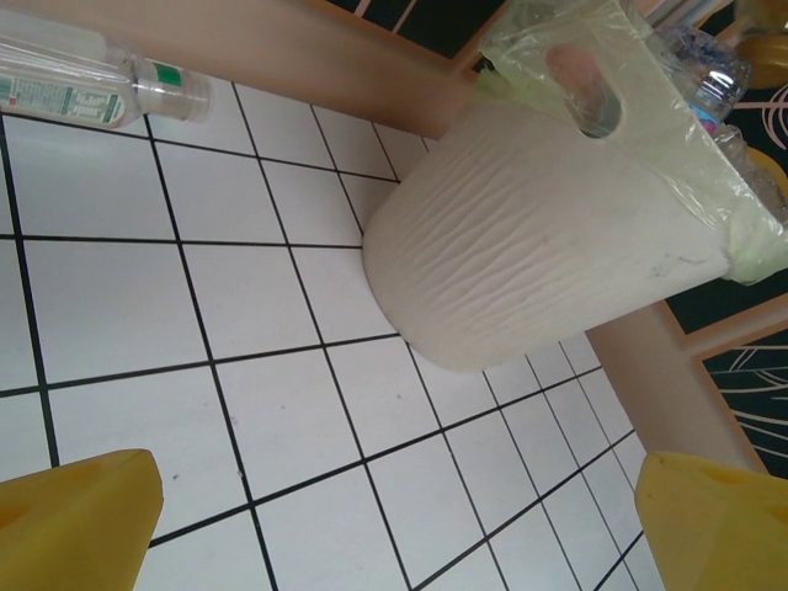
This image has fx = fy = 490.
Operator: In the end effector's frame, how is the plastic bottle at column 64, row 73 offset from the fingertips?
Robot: 225 millimeters to the left, 64 millimeters up and 291 millimeters forward
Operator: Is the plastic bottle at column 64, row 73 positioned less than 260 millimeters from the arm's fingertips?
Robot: no
